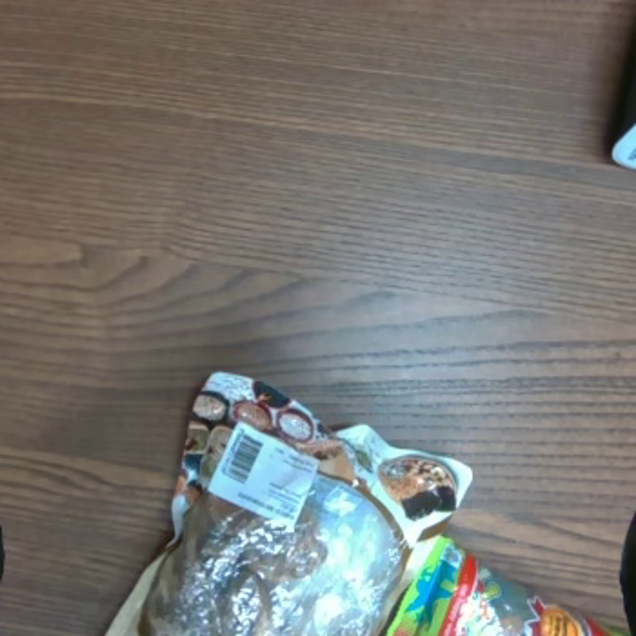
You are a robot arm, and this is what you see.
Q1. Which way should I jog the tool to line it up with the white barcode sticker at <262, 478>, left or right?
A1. Left.

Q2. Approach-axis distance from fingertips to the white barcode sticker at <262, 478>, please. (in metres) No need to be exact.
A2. 0.17 metres.

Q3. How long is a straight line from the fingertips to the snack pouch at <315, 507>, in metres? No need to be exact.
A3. 0.22 metres.

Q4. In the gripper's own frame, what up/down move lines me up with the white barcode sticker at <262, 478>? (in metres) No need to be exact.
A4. Down by 0.13 metres.

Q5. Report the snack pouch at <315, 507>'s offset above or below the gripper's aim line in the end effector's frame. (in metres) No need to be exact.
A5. Down by 0.14 metres.

